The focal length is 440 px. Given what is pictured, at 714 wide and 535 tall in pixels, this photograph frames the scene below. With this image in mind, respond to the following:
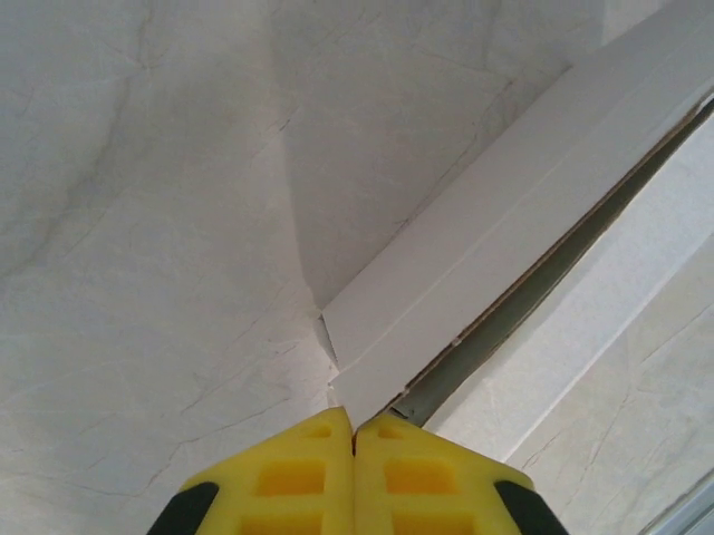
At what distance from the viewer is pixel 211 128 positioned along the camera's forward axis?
0.216m

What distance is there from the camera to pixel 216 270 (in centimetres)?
22.2

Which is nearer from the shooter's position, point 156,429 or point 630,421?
point 156,429

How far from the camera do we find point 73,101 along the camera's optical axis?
0.673 ft

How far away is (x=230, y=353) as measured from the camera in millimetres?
227

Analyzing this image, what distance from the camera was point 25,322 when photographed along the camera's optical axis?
210mm

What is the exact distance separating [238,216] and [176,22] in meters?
0.097

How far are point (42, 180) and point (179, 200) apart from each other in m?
0.063

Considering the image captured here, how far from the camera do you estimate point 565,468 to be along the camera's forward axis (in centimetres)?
26.5

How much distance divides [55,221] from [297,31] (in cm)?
15.1

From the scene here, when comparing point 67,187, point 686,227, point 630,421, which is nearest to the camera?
point 686,227

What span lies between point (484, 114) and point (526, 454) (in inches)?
7.84

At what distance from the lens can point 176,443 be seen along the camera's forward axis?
0.226m

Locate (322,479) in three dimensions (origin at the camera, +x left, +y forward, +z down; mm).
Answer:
(4, 70, 34)

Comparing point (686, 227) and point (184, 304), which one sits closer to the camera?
point (686, 227)

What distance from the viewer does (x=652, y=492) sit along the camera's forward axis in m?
0.277

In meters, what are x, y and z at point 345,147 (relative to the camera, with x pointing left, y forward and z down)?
(0.003, 0.228, -0.063)

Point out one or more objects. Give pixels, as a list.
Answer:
- paper box (491, 245)
